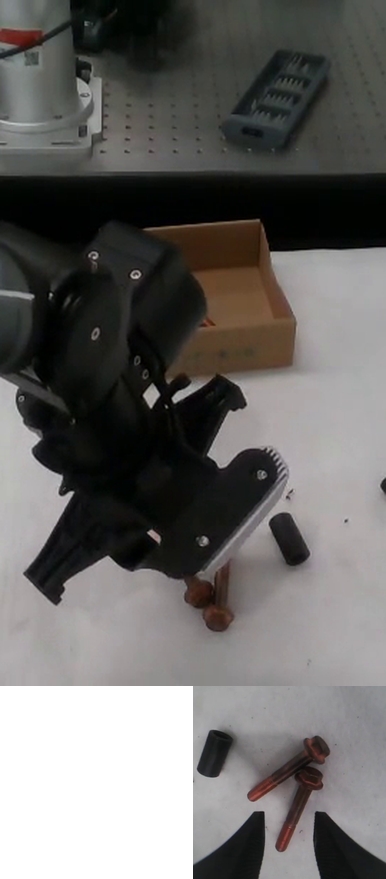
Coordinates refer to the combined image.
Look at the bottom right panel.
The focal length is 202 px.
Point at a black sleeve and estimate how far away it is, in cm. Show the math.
Pixel: (214, 753)
Edge pixels: (207, 776), (222, 732)
Apparent size = √((222 − 207)² + (776 − 732)²) = 46 px
True size ≈ 3.6 cm
Depth = focal length × true size ÷ apparent size = 202 × 3.6 ÷ 46 = 15.8 cm
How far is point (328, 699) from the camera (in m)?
0.134
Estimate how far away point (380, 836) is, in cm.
14.4
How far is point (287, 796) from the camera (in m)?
0.158
